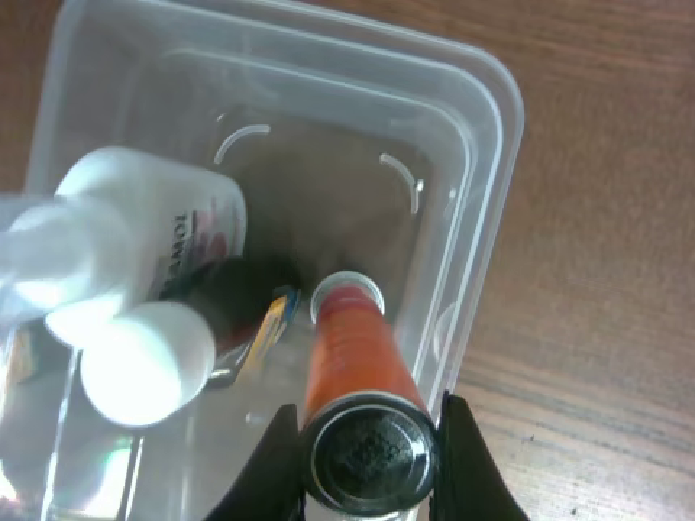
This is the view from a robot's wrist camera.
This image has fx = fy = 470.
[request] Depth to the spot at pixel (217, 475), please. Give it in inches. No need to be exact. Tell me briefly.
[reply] The estimated depth of the spot at pixel (217, 475) from the camera is 10 inches.
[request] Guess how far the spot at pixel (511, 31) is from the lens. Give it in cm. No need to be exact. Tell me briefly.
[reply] The distance from the camera to the spot at pixel (511, 31) is 21 centimeters.
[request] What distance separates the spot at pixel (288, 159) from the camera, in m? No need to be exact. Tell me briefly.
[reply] The depth of the spot at pixel (288, 159) is 0.23 meters.
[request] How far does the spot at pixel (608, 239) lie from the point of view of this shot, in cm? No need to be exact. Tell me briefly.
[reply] The range from the camera to the spot at pixel (608, 239) is 22 centimeters.
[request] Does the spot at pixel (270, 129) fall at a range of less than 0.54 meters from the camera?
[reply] yes
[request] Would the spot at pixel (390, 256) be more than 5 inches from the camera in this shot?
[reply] yes
